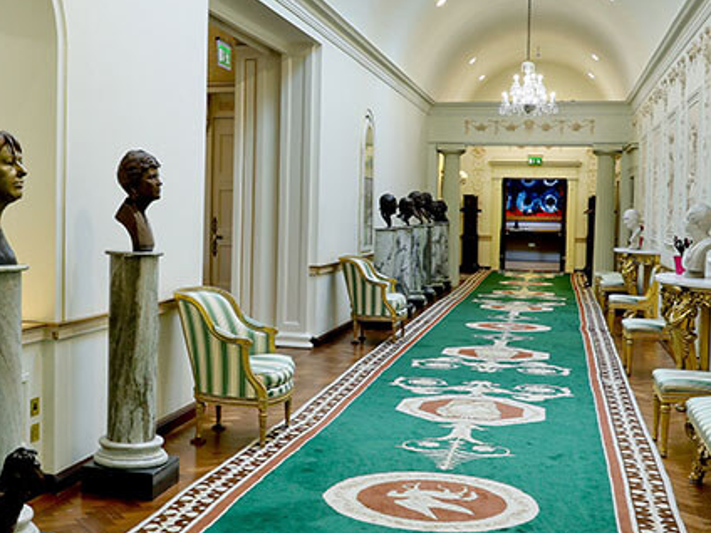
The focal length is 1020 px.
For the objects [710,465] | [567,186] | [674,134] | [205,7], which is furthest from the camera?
[567,186]

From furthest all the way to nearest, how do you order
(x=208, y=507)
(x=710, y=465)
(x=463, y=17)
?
1. (x=463, y=17)
2. (x=710, y=465)
3. (x=208, y=507)

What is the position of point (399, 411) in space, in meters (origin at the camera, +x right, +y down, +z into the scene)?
(0.35, 1.17, 8.26)

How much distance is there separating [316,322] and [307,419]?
425 cm

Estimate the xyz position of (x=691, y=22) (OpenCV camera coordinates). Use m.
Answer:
(3.90, -2.85, 12.68)

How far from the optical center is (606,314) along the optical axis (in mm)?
16913

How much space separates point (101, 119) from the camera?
6121 mm

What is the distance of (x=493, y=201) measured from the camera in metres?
31.2

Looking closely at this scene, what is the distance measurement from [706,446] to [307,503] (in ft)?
6.98

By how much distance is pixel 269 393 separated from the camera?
698 cm

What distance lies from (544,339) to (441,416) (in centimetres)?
548

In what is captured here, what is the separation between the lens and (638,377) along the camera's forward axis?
10.5 m

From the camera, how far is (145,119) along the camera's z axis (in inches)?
266

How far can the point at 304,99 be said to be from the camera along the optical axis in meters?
11.5

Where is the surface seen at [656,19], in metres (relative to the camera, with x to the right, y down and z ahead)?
(4.25, -3.52, 15.38)

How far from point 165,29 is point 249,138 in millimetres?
4381

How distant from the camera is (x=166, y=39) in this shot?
7123 millimetres

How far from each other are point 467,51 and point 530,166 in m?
8.89

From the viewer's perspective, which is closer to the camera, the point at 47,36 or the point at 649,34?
the point at 47,36

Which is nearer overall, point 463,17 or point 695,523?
point 695,523

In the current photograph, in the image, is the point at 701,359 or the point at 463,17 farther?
the point at 463,17

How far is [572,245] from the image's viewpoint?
30.8 meters

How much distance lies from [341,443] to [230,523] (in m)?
2.02
